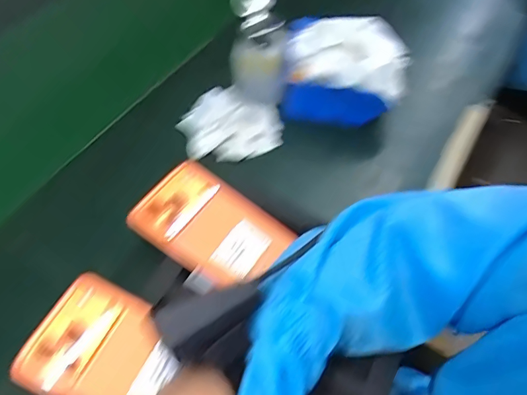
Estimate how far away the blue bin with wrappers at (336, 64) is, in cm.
54.7
